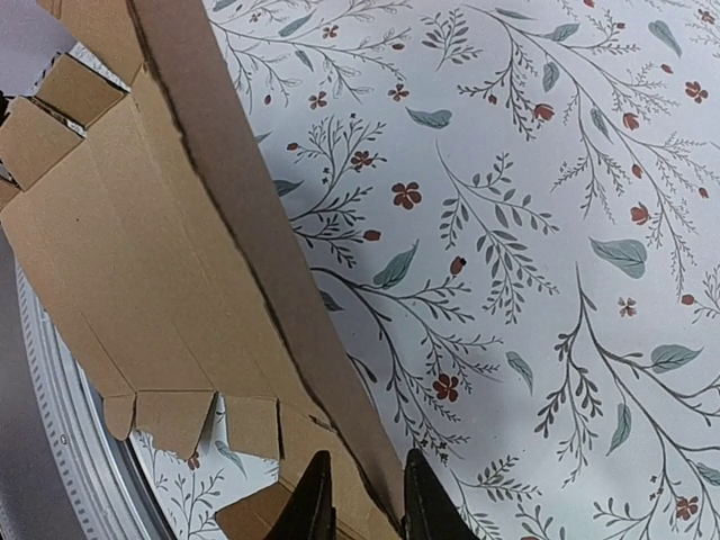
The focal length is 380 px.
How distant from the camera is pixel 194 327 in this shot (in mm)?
190

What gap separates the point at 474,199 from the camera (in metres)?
0.195

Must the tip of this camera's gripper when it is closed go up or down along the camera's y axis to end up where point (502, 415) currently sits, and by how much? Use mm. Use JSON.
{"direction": "down", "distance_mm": 22}

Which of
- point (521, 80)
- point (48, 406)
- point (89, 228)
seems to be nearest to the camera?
point (89, 228)

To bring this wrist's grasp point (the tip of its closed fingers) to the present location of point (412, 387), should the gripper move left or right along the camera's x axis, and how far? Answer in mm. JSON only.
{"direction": "right", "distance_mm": 25}

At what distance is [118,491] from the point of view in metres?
0.252

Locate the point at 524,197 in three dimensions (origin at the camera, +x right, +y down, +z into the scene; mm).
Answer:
(85, -37, 187)

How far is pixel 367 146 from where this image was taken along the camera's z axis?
0.722 feet

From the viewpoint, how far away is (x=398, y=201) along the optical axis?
20.9cm

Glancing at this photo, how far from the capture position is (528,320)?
178 millimetres

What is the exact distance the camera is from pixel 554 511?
6.13 inches

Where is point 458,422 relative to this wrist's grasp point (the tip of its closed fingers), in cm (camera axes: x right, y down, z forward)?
(4.8, 2.6, 8.8)

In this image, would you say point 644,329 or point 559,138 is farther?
point 559,138

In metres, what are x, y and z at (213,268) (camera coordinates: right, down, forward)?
(-0.069, 0.000, 0.168)

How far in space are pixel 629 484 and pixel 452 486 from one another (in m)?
0.097

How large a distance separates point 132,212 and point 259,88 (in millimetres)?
147

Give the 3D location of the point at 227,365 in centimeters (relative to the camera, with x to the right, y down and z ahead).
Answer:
(-7.4, 5.3, 19.8)

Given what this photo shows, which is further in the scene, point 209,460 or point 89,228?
point 209,460

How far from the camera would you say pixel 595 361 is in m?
0.163

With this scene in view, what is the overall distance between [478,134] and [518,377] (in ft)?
0.433

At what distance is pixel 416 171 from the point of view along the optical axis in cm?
20.8

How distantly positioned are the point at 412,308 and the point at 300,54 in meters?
0.198

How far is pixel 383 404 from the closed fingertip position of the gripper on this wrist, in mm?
103

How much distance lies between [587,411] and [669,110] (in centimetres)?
17.8

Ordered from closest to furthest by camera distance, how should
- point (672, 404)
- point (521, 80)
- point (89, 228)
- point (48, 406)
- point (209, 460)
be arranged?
point (672, 404)
point (89, 228)
point (521, 80)
point (209, 460)
point (48, 406)

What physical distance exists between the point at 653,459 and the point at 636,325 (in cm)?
7.4

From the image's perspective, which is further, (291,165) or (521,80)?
(291,165)
